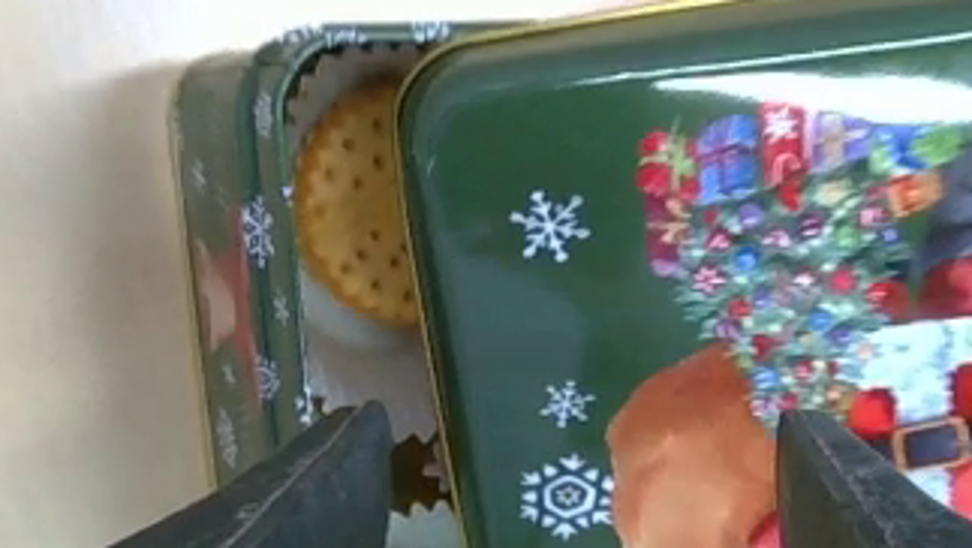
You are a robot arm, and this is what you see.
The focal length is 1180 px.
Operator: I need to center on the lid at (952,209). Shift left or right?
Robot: Confirmed: right.
